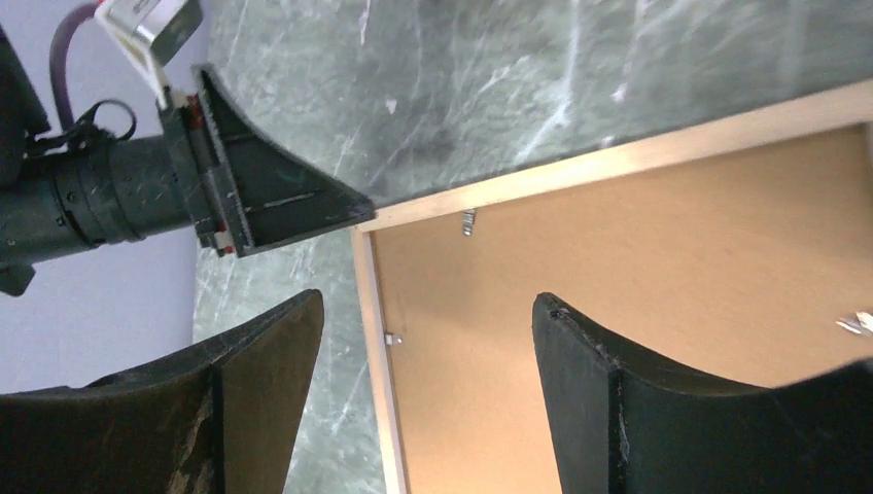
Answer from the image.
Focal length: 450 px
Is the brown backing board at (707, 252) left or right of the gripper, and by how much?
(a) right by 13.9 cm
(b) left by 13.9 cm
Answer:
a
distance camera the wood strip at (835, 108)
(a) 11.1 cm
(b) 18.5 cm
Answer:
b
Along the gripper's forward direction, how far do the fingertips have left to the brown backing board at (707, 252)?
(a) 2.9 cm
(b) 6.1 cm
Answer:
b
